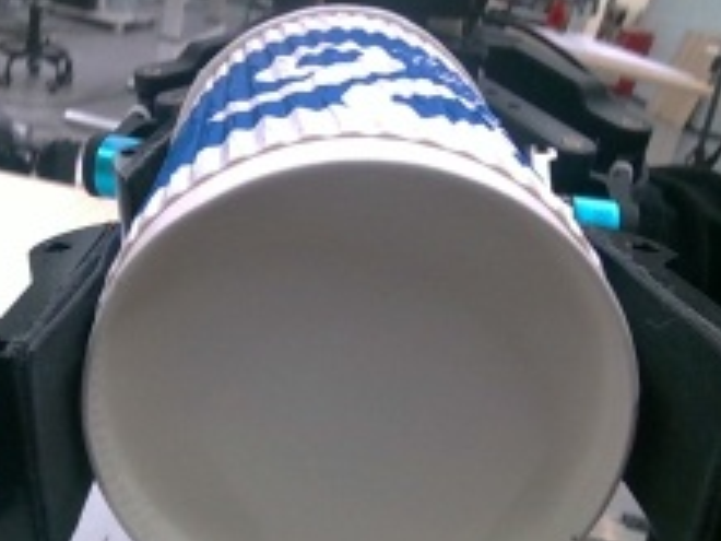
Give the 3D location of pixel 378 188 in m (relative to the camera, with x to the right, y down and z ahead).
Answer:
(0.002, -0.008, 0.069)

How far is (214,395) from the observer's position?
7.6 centimetres

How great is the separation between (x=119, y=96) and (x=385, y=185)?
329.7cm

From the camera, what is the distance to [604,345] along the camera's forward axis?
0.08m

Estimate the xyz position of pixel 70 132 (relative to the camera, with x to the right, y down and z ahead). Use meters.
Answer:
(-1.084, -0.515, 2.549)

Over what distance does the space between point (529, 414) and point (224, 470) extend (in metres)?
0.03

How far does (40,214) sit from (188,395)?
0.47m

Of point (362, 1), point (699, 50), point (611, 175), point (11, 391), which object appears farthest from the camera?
point (699, 50)

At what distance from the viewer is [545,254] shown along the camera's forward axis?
7.2 cm

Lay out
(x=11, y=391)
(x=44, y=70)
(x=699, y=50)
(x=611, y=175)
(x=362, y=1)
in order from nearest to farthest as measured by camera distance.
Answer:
(x=11, y=391) < (x=611, y=175) < (x=362, y=1) < (x=44, y=70) < (x=699, y=50)

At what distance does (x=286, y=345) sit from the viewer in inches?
2.93

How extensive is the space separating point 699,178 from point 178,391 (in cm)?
34.4

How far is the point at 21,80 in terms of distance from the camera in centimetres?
299.2

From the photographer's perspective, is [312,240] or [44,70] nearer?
[312,240]

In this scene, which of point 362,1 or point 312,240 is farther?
point 362,1

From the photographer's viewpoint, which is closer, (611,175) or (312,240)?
(312,240)

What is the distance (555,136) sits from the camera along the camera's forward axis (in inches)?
6.73

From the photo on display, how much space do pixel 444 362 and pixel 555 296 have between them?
0.043ft

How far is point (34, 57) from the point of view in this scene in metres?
2.96

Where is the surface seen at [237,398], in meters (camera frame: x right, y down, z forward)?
(-0.013, 0.014, 0.076)

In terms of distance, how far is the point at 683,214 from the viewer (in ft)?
1.15

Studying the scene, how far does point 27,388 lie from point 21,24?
3.85 metres

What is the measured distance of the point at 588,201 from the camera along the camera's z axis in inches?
6.09
